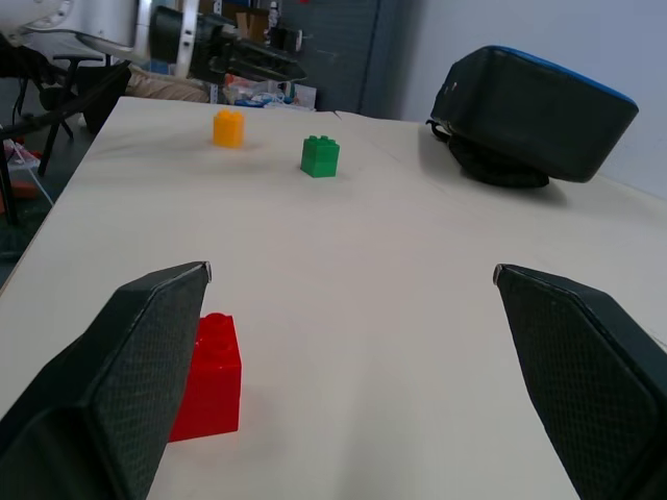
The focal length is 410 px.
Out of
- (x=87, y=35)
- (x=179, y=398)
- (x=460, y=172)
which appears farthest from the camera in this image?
(x=460, y=172)

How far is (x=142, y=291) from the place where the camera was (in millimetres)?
73

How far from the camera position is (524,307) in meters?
0.09

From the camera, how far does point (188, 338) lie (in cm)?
8.8

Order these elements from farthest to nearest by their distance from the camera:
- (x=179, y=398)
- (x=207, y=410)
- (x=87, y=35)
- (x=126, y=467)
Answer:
(x=87, y=35) → (x=207, y=410) → (x=179, y=398) → (x=126, y=467)

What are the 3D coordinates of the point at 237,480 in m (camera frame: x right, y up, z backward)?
(-0.035, -0.087, -0.154)

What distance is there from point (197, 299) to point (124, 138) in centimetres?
47.0

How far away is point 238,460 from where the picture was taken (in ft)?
0.53

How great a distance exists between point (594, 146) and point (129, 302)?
0.61 m

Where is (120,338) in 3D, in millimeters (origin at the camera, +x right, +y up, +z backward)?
(-32, -13, -62)

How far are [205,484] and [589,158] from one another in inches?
22.72

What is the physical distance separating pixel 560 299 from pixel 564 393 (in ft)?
0.06

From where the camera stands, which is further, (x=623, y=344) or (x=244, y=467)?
(x=244, y=467)

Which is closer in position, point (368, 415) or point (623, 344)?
point (623, 344)

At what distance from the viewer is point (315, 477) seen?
0.16 m

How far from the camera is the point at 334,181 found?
46.6cm

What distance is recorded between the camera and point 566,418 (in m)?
0.07

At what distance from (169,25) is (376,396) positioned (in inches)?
13.93

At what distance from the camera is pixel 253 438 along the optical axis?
0.558ft

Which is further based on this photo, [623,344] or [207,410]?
[207,410]

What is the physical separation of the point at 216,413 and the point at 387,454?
74 mm

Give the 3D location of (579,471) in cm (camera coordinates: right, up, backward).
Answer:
(4.2, -3.7, -6.8)

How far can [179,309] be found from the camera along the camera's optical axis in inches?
3.26
